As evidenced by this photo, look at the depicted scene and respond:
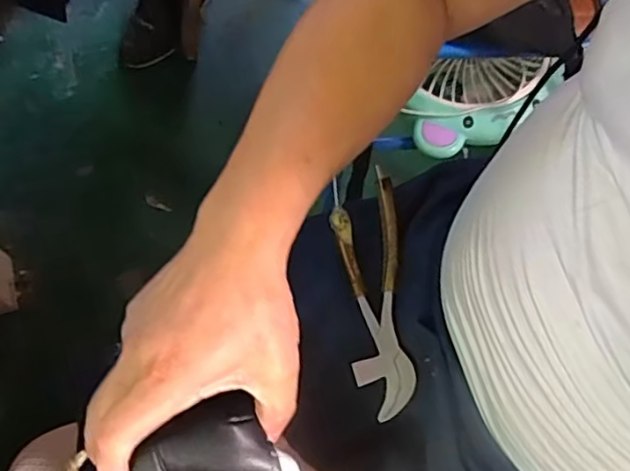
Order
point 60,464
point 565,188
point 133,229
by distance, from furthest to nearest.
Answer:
point 133,229, point 60,464, point 565,188

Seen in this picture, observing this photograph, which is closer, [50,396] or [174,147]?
[50,396]

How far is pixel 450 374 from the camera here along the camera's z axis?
0.441m

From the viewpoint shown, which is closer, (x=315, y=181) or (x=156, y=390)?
(x=156, y=390)

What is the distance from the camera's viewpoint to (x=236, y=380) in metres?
0.318

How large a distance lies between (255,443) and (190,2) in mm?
1033

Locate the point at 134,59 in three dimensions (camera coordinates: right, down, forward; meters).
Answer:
(-0.363, -0.354, 1.231)

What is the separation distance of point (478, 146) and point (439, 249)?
14.81 inches

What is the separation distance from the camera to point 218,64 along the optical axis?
4.098 feet

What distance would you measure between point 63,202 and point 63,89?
0.259 m

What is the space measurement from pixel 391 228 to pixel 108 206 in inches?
30.85

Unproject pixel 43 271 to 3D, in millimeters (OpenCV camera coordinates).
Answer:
(-473, 62, 1070)

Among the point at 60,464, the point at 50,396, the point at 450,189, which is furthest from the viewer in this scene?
the point at 50,396

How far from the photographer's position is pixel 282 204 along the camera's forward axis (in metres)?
0.326

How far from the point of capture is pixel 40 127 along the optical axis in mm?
1182

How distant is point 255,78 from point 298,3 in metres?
0.182

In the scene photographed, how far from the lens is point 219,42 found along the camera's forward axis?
1245 mm

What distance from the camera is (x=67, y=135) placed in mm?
1184

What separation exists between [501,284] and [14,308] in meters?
0.899

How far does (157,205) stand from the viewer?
113.1cm

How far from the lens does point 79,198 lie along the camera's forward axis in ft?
3.707

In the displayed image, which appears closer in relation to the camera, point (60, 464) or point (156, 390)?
point (156, 390)

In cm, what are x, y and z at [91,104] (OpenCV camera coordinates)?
(-44.3, -26.1, 121.8)
